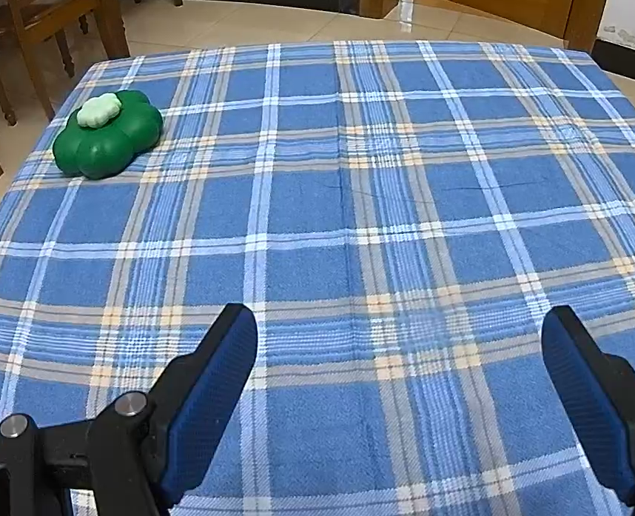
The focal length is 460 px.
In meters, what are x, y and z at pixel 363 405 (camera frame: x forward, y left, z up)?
(0.203, -0.019, -0.068)

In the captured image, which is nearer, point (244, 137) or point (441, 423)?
point (441, 423)

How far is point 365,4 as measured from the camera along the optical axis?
66.01 inches

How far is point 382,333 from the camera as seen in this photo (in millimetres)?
225

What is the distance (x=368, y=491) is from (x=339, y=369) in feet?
0.20

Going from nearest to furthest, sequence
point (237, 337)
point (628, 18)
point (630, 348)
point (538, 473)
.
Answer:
point (237, 337)
point (538, 473)
point (630, 348)
point (628, 18)

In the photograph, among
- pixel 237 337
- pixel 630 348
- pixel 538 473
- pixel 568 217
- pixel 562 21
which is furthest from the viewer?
pixel 562 21

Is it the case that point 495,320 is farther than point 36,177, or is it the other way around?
point 36,177

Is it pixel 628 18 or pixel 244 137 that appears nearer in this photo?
pixel 244 137

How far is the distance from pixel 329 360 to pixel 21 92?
6.496ft

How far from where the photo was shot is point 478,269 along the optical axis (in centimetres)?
24.3

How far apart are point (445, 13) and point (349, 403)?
6.443ft

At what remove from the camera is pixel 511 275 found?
238 mm

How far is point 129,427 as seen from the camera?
0.244 feet

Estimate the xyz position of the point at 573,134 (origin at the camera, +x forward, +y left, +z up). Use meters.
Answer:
(0.310, -0.201, 0.095)

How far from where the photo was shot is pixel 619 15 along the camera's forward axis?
121.5 cm

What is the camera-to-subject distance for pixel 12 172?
1217mm

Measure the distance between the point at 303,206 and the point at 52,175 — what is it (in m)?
0.22

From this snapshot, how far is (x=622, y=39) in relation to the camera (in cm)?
128.4

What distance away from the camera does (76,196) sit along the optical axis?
1.001 ft

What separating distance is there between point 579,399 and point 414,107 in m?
0.30

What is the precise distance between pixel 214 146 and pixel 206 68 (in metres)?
0.13

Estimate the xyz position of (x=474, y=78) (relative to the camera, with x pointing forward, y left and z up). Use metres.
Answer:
(0.370, -0.139, 0.161)
